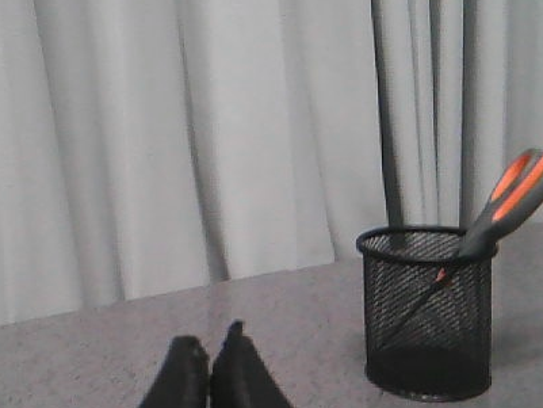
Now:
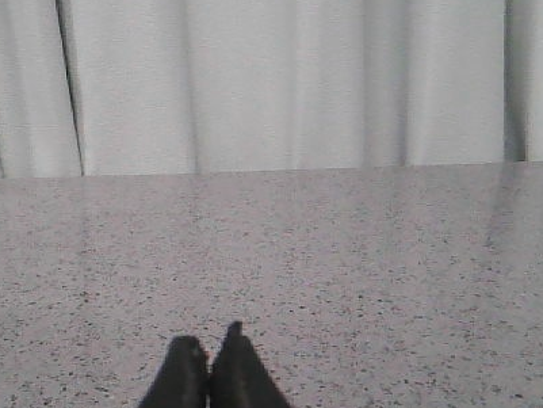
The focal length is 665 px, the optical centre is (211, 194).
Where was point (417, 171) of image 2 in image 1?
[134, 308]
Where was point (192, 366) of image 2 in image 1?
on the gripper
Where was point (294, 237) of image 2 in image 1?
out of view
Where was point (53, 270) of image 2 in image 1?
out of view
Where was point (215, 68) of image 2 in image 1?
out of view
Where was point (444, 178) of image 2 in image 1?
[158, 312]
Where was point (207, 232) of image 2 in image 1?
out of view
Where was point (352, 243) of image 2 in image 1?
out of view
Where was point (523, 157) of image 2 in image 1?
[227, 278]
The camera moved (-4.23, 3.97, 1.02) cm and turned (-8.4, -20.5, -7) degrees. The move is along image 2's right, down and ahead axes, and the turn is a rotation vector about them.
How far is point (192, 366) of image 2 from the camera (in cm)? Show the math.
Same point in image 1: it moves with the camera, so can't triangulate
Estimated depth ≈ 9.9 cm
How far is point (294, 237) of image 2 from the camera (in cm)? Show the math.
Same point in image 1: out of view, so can't triangulate
Estimated depth ≈ 47.0 cm
